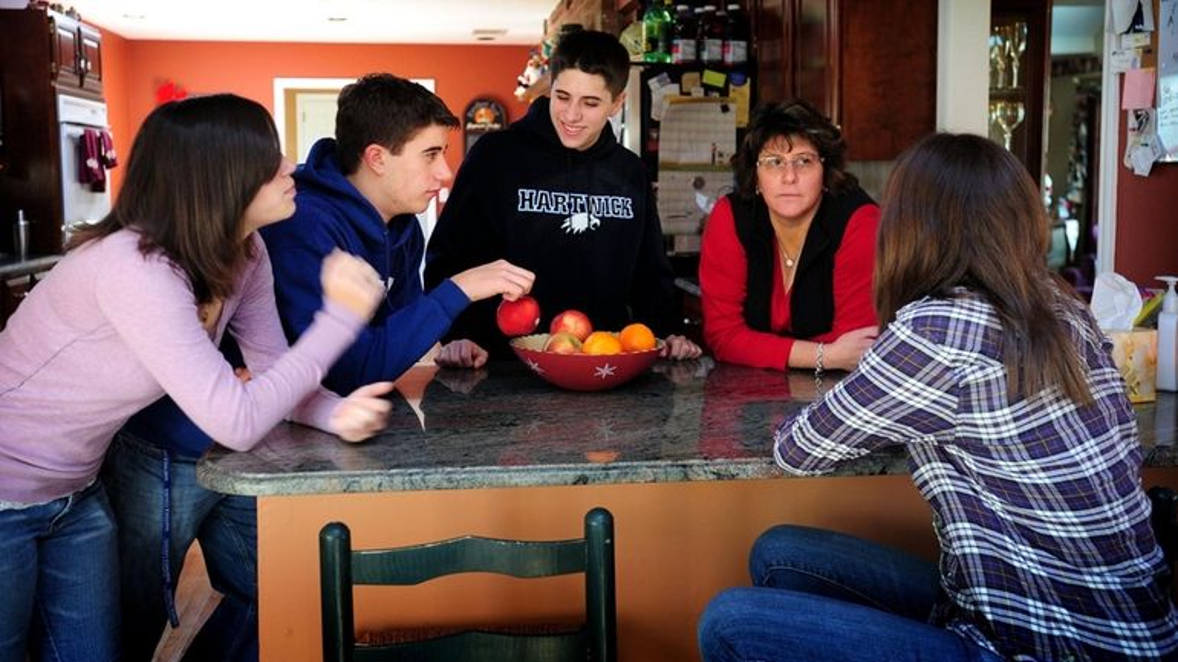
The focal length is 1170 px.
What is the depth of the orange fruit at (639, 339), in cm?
211.9
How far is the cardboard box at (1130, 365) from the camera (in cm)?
194.7
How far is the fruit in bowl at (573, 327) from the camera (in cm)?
217.0
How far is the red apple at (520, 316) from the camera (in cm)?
220.1
